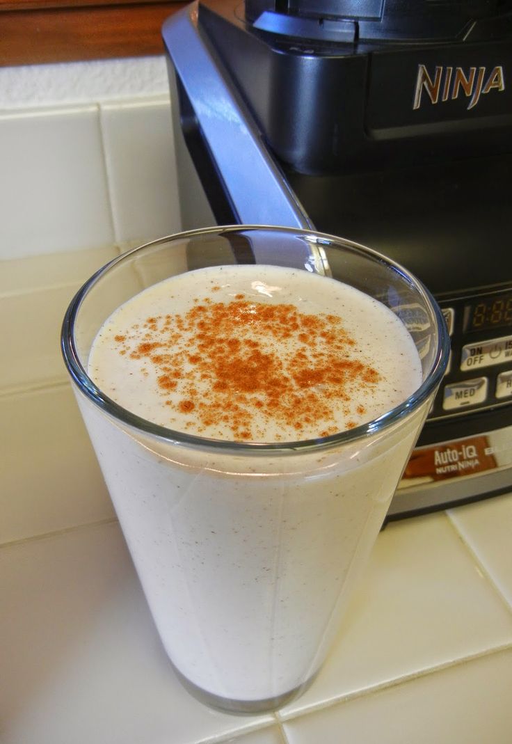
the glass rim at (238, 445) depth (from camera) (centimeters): 25
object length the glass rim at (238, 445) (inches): 4
